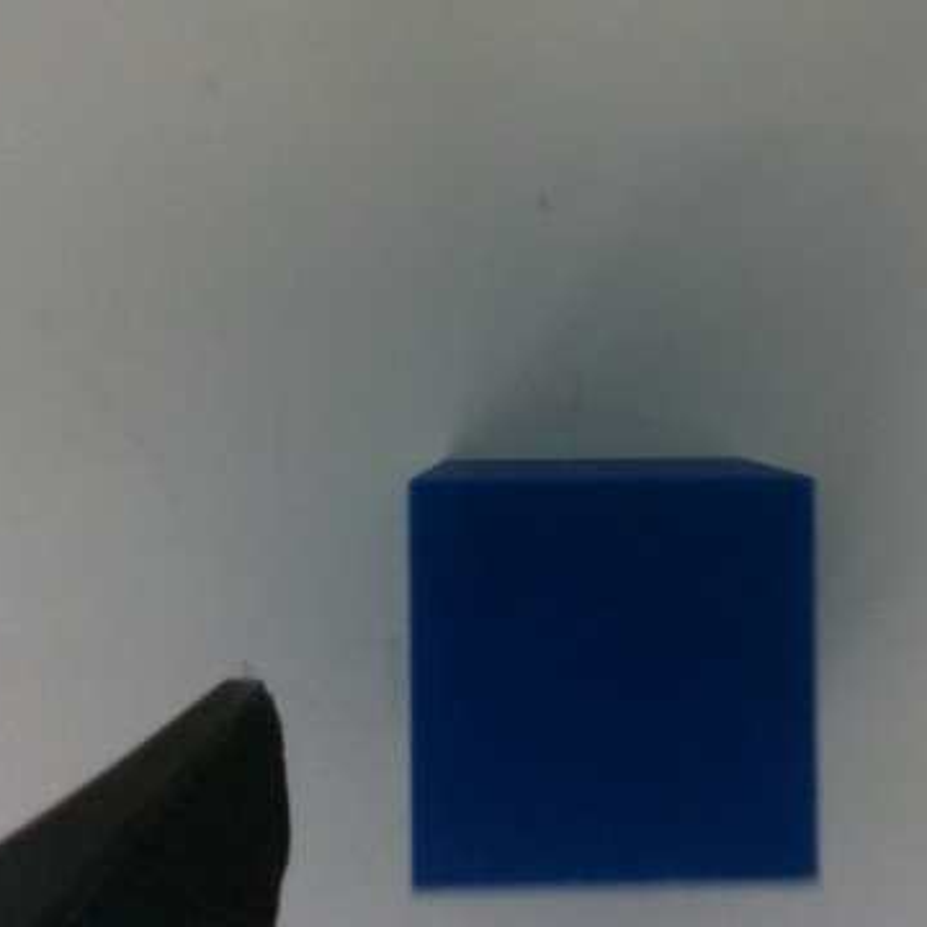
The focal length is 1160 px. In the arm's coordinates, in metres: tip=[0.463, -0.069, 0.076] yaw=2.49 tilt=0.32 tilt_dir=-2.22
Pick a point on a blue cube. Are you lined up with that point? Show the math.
Blue cube: at (614, 681)
Going straight down, the gripper lands at: (635, 730)
Error right in the image ≈ -0.001 m
Error up in the image ≈ 0.005 m
Image right, in the arm's axes = (cos(yaw), sin(yaw)) = (cos(2.49), sin(2.49)) = (-0.795, 0.606)
Image up, in the arm's axes = (-sin(yaw), cos(yaw)) = (-0.606, -0.795)
Move = error right * image right + error up * image up = -0.001 * (-0.795, 0.606) + 0.005 * (-0.606, -0.795) = (-0.002, -0.005) m
New position = tip + move = (0.463, -0.069) + (-0.002, -0.005) = (0.461, -0.074) m
Distance to move = sqrt((-0.002)^2 + (-0.005)^2) = 0.005 m
Lined up (within 0.02 m)? 0.005 < 0.02, so yes
